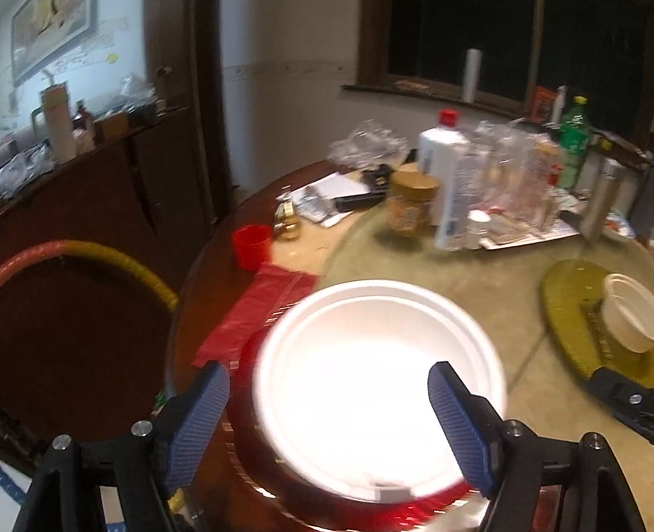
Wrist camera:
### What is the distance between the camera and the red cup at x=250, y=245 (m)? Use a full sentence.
The red cup at x=250, y=245 appears at a camera distance of 0.407 m.

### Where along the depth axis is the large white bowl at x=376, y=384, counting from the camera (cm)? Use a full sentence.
Along the camera's viewing axis, the large white bowl at x=376, y=384 is 20.2 cm out.

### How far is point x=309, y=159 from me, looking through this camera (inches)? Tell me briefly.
The distance from the camera to point x=309, y=159 is 68.5 in.

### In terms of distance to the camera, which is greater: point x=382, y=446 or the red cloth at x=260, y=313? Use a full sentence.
In terms of distance to the camera, between point x=382, y=446 and the red cloth at x=260, y=313 the larger belongs to the red cloth at x=260, y=313.

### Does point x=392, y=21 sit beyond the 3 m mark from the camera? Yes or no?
no

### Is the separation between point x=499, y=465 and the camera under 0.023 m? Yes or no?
no

